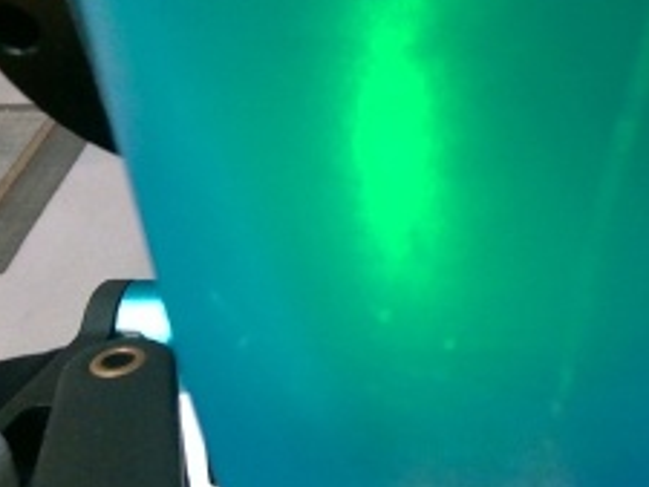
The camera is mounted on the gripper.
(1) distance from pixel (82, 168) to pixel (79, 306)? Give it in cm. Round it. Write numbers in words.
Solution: Forty-eight centimetres.
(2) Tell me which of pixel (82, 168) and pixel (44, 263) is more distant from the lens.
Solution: Pixel (82, 168).
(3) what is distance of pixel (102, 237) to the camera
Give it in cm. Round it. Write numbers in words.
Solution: One hundred forty-one centimetres.
